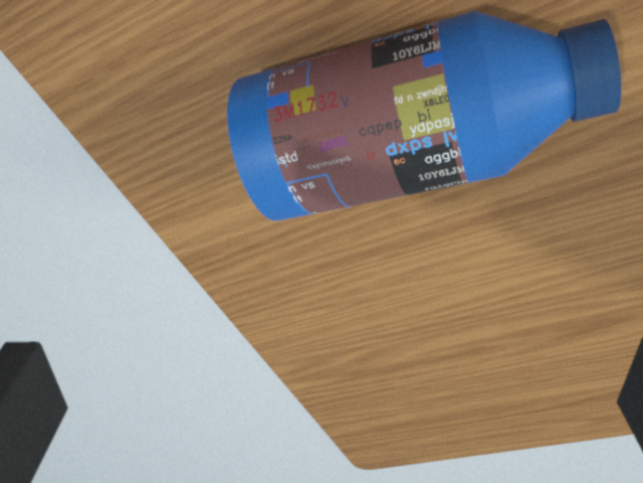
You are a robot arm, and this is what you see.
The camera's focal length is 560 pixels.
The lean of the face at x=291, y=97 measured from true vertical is 32°.
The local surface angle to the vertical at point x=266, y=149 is 62°.
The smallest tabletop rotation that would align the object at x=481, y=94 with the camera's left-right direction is 19°.
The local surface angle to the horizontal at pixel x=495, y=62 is 55°.
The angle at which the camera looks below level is 49°.
